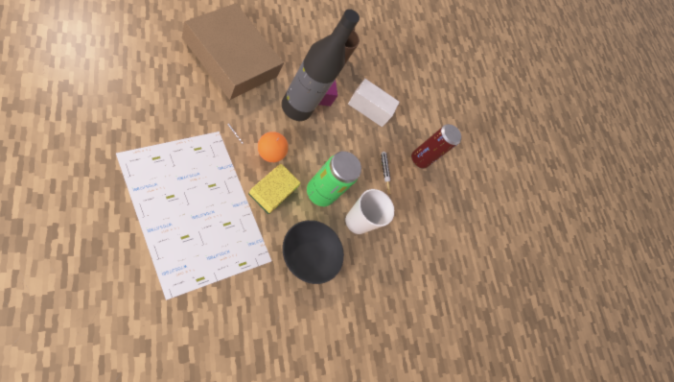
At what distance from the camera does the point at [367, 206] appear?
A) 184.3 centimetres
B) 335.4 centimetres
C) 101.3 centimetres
C) 101.3 centimetres
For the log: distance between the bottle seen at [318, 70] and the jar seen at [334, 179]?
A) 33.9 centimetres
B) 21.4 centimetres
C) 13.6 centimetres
B) 21.4 centimetres
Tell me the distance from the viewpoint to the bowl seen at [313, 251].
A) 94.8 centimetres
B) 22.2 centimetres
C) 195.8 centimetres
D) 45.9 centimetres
A) 94.8 centimetres
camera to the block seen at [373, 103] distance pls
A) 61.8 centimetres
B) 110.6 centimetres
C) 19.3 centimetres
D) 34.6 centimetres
B) 110.6 centimetres
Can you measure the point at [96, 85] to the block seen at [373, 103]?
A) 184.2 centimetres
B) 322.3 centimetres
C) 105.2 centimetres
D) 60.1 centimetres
D) 60.1 centimetres
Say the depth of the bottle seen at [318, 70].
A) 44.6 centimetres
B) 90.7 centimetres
B) 90.7 centimetres
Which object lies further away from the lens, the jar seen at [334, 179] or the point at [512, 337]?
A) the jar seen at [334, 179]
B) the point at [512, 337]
B) the point at [512, 337]
